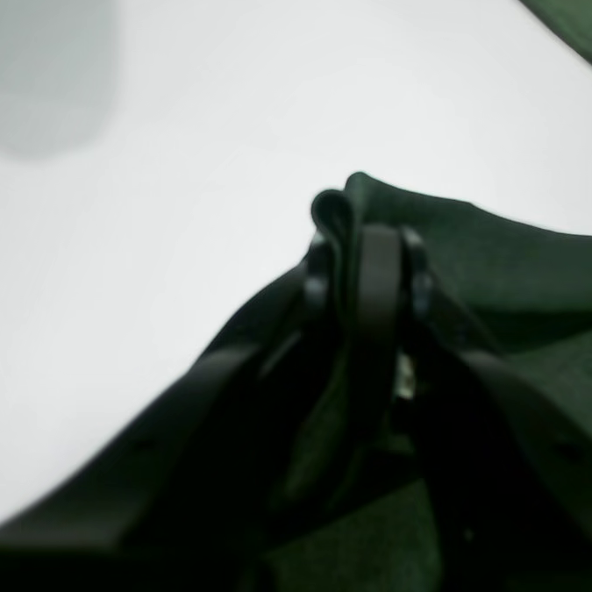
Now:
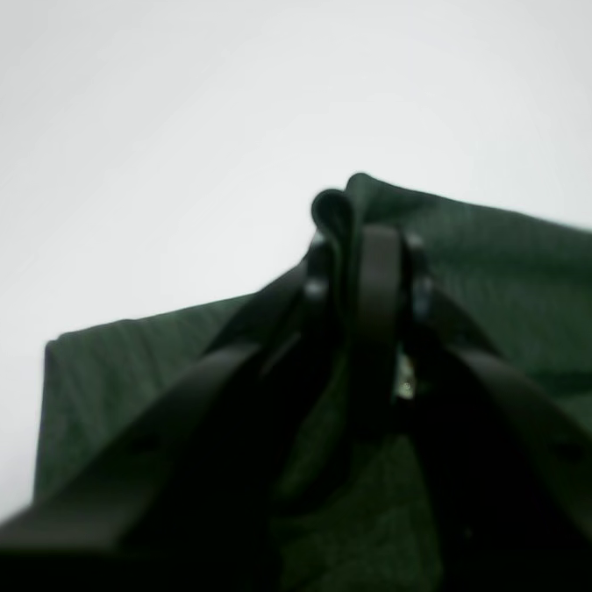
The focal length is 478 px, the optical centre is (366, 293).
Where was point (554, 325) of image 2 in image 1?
hidden
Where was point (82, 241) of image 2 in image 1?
[107, 404]
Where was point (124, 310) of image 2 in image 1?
hidden
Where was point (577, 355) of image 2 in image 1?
hidden
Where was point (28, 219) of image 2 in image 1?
[58, 385]
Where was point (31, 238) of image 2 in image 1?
[60, 405]
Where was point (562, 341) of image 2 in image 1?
hidden
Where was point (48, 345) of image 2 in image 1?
hidden
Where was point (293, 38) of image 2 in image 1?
[300, 181]
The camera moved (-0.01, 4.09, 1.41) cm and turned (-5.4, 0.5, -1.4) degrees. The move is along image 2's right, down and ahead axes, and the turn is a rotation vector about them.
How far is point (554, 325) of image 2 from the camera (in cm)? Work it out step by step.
In image 1: hidden, so can't triangulate
Depth by eye ≈ 20.7 cm
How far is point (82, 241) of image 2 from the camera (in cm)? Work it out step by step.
In image 1: (107, 404)
Lens distortion: small
Corrected for the turn = (107, 404) rotated by (5.4, -0.5, 1.4) degrees = (104, 352)
Shift in y = 352 − 241 = 111 px
Pixels from centre = 352 − 293 = 59 px
Depth = (focal length × move down − pixels from centre × move ahead) ÷ shift = (478 × 4.09 − 59 × 1.41) ÷ 111 = (1955.02 − 83.19) ÷ 111 = 1871.83 ÷ 111 = 16.9 cm
